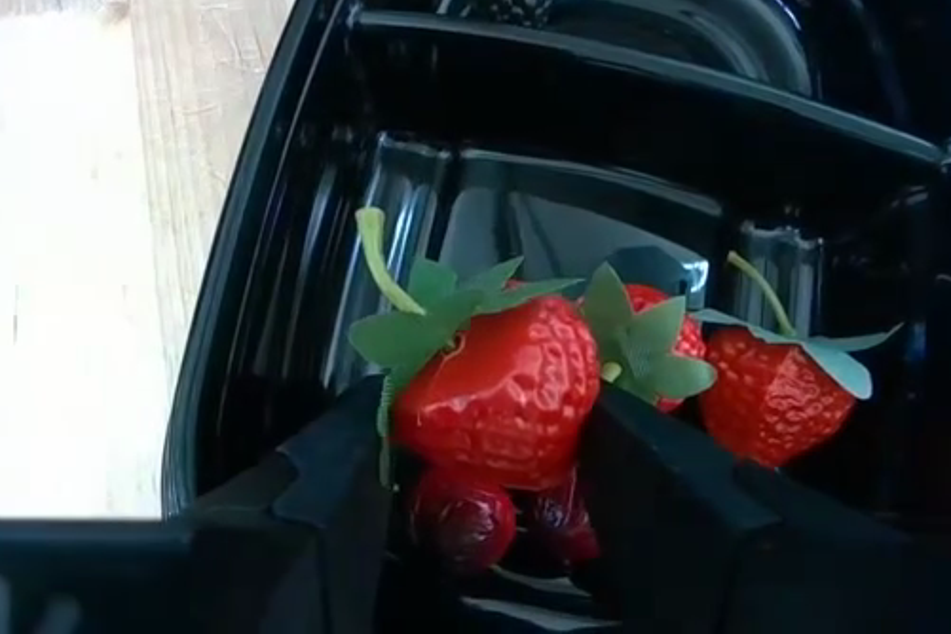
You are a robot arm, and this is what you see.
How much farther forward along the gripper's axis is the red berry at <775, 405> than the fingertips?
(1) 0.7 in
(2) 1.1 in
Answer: 1
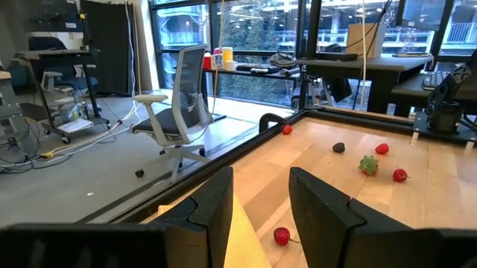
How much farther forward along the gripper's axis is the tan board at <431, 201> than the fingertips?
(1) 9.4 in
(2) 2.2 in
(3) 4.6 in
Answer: 1
